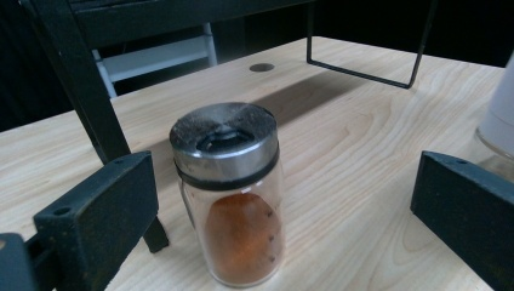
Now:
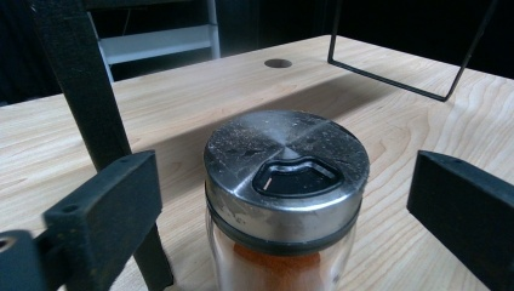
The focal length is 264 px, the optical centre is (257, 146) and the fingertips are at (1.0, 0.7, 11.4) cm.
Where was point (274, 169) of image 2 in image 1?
[213, 138]
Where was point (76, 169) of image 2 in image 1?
[90, 169]
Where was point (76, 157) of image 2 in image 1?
[89, 160]
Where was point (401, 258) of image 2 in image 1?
[350, 215]
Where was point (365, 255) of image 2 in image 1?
[321, 215]
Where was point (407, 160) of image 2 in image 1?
[367, 141]
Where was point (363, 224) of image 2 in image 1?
[322, 193]
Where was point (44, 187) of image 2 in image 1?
[65, 185]
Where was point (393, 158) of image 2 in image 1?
[354, 140]
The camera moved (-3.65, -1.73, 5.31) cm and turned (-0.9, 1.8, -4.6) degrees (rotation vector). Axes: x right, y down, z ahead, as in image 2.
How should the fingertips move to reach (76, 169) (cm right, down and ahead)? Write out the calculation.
Match in image 1: (90, 169)
Lens distortion: small
With the camera's turn undone = (90, 169) rotated by (0.9, -1.8, 4.6) degrees = (77, 151)
Parallax in y = 151 - 169 = -18 px
Pixels from centre = 151 - 146 = 5 px
Depth = (focal length * move down - pixels from centre * move ahead) / parallax = (264 * (-1.73) - 5 * 5.31) / (-18) = (-456.72 - 26.55) / (-18) = -483.27 / (-18) = 26.8 cm
Right of the camera = (x - centre x) * depth / focal length = (76 - 257) * 26.8 / 264 = -18.4 cm
Down from the camera = (y - centre y) * depth / focal length = (169 - 146) * 26.8 / 264 = 2.3 cm
From the fingertips = (right, down, depth) - fingertips = (-18.4, 2.3, 26.8) - (1.0, 0.7, 11.4) = (-19.4, 1.6, 15.4) cm
Would the fingertips close on that exact spot? no
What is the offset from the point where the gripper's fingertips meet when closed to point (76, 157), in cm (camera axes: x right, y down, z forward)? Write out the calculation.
Match in image 1: (89, 160)
Lens distortion: small
With the camera's turn undone = (89, 160) rotated by (0.9, -1.8, 4.6) degrees = (77, 142)
Parallax in y = 142 - 157 = -15 px
Pixels from centre = 142 - 146 = -4 px
Depth = (focal length * move down - pixels from centre * move ahead) / parallax = (264 * (-1.73) - (-4) * 5.31) / (-15) = (-456.72 - (-21.24)) / (-15) = -435.48 / (-15) = 29.0 cm
Right of the camera = (x - centre x) * depth / focal length = (76 - 257) * 29.0 / 264 = -19.9 cm
Down from the camera = (y - centre y) * depth / focal length = (157 - 146) * 29.0 / 264 = 1.2 cm
From the fingertips = (right, down, depth) - fingertips = (-19.9, 1.2, 29.0) - (1.0, 0.7, 11.4) = (-20.9, 0.5, 17.6) cm
Would the fingertips close on that exact spot? no
